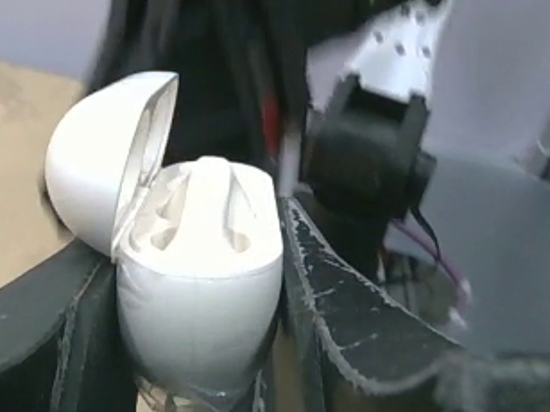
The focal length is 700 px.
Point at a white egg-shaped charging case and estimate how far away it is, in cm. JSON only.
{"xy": [190, 230], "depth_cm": 10.4}
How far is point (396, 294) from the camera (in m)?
0.519
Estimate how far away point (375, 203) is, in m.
0.461
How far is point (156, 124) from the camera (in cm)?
12.3
